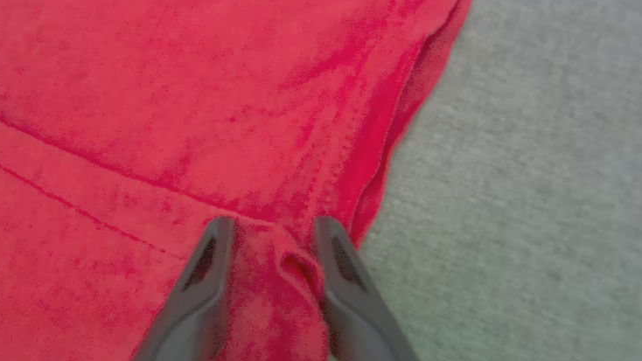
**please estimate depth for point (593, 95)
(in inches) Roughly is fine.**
5 inches, roughly.

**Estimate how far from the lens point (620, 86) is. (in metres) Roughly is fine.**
0.13 metres from the camera.

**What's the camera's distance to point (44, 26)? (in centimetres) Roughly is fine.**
About 12 centimetres from the camera.

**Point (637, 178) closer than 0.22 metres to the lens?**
Yes

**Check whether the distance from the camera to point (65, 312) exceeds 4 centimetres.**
Yes

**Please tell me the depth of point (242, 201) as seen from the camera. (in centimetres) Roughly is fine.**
That's 11 centimetres.

